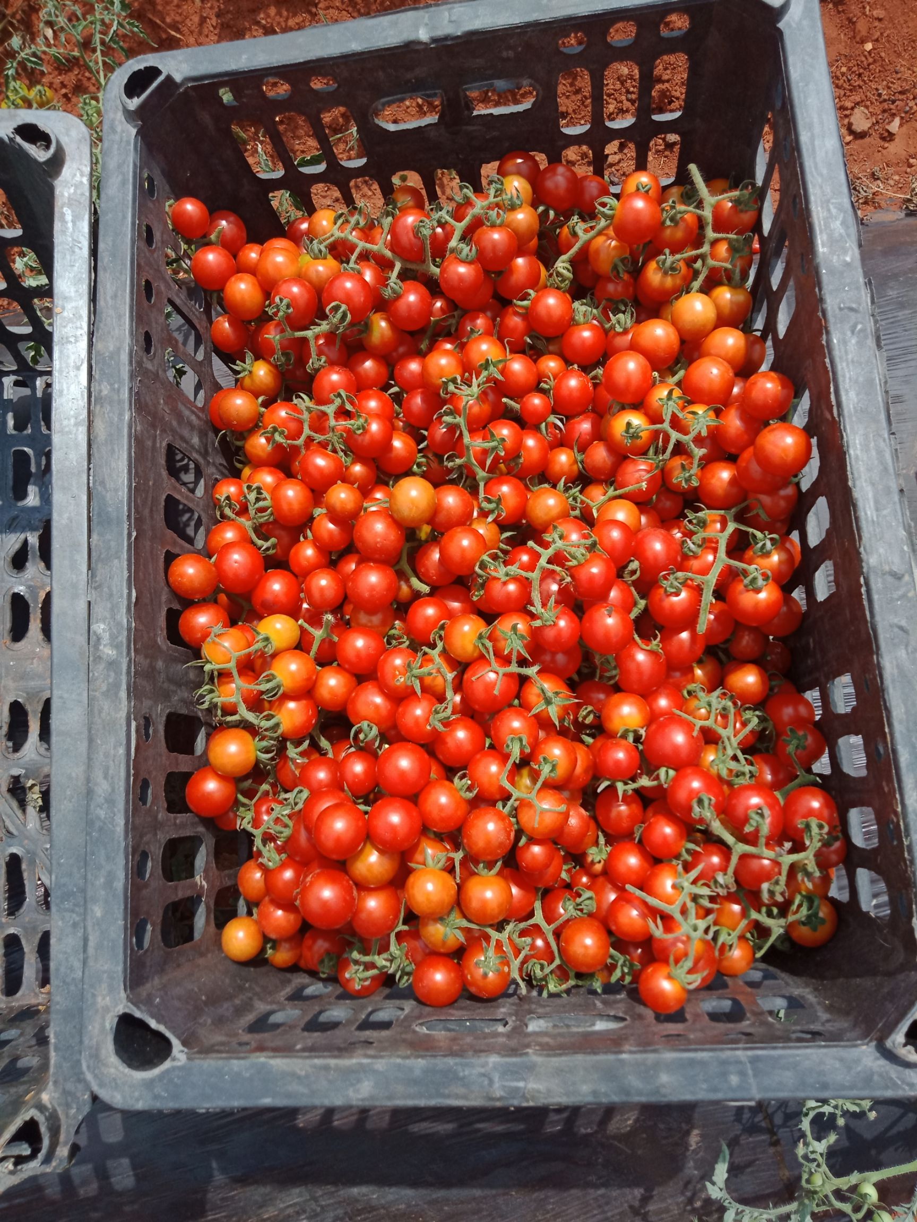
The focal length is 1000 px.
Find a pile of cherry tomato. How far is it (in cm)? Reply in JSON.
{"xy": [504, 592], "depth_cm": 51.9}
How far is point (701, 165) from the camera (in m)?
0.59
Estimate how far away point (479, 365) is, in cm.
54.5
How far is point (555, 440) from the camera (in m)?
0.59
